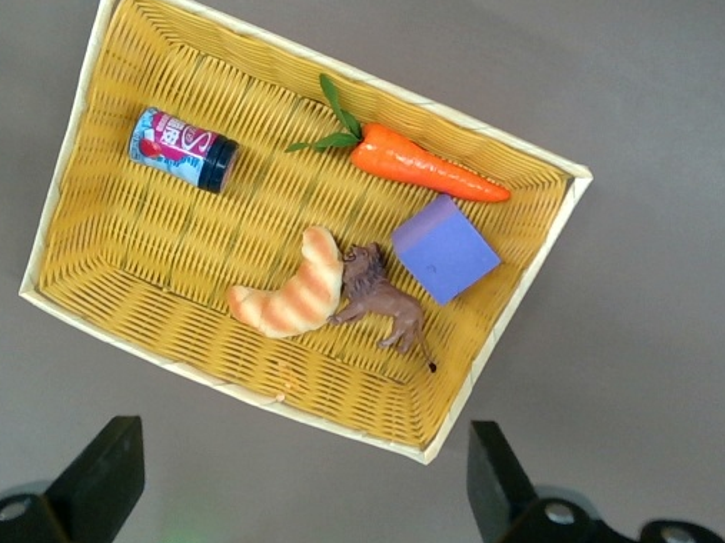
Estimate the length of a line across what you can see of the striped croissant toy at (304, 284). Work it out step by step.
Real size ~ 10.1 cm
Edge pixels: (251, 325), (340, 258)
Apparent size = sqrt((340 - 251)**2 + (325 - 258)**2) = 111 px
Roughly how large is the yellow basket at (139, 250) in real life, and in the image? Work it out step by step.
Real size ~ 38.0 cm
Edge pixels: (66, 137), (506, 322)
Apparent size = sqrt((506 - 66)**2 + (322 - 137)**2) = 477 px
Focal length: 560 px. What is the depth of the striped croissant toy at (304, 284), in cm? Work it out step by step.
Distance = focal length * real size / apparent size = 560 * 10.1 / 111 = 51.0 cm
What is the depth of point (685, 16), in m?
0.451
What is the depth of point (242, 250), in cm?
50.8
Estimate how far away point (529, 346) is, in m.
0.527
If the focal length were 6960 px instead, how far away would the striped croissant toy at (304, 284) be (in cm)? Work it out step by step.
Distance = focal length * real size / apparent size = 6960 * 10.1 / 111 = 633.3 cm
